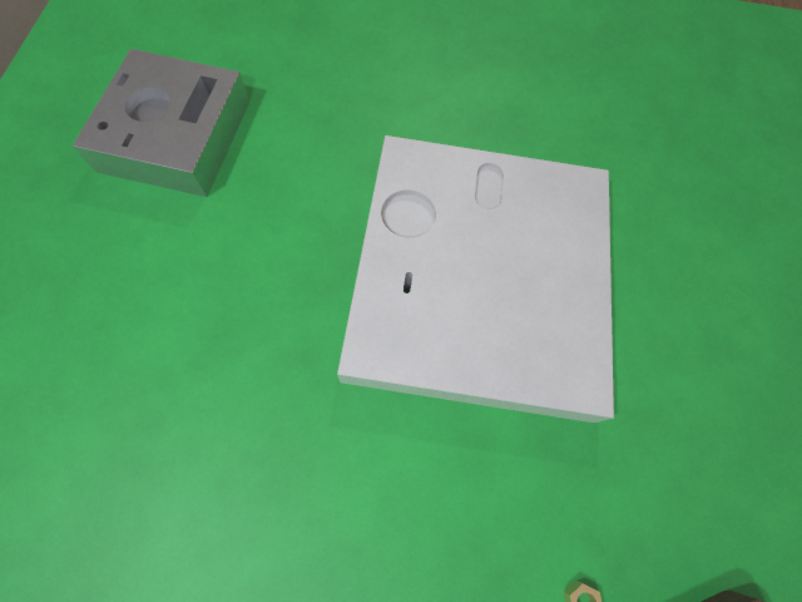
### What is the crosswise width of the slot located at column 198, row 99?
0.6 inches

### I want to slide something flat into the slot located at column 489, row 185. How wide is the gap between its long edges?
0.8 inches

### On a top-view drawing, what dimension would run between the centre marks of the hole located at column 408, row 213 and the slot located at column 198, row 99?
7.8 inches

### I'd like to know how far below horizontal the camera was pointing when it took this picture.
69 degrees

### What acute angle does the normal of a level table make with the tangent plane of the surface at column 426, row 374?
90 degrees

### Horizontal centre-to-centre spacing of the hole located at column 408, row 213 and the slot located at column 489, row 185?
2.8 inches

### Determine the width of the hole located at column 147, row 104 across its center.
1.4 inches

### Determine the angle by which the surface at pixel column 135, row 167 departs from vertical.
0 degrees

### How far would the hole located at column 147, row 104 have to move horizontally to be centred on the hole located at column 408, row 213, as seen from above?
9.1 inches

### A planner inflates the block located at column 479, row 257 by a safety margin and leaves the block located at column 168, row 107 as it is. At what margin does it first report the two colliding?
5.3 inches

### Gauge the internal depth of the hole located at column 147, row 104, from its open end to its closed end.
0.5 inches

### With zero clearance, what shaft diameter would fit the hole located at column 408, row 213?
1.7 inches

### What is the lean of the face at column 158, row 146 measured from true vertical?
90 degrees

